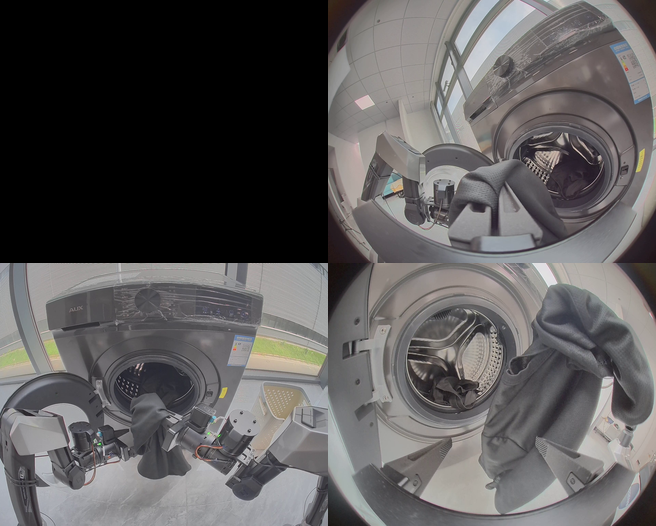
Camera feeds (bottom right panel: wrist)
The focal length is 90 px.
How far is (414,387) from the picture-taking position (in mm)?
180

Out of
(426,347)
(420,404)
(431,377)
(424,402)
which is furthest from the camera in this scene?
(431,377)

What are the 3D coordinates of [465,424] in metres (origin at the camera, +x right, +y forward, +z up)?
(-0.080, 0.260, -0.094)

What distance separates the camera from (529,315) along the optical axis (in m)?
0.188

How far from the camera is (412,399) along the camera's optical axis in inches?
5.35

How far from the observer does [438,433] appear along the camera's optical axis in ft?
0.710

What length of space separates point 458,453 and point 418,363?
0.429 m

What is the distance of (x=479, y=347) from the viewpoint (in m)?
0.457

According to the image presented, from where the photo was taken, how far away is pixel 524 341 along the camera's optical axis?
24.2 centimetres

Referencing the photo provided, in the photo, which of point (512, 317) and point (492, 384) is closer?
point (512, 317)

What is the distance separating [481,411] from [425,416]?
172 mm

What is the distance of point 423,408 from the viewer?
0.166 m

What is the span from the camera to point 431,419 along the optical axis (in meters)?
0.180

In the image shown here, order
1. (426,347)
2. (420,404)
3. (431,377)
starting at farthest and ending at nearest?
(431,377) > (426,347) > (420,404)

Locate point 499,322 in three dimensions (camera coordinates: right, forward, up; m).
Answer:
(0.019, 0.177, 0.171)

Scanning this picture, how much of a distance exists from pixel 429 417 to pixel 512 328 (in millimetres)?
292

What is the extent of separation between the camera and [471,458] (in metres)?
0.385

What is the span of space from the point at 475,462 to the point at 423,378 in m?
0.484

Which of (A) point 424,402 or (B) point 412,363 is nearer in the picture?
(A) point 424,402

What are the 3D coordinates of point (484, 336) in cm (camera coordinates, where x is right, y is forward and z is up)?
(-4.2, 42.6, 31.2)

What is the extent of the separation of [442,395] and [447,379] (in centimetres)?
7.5

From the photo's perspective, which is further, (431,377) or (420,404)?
(431,377)

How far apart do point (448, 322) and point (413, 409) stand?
0.392 metres
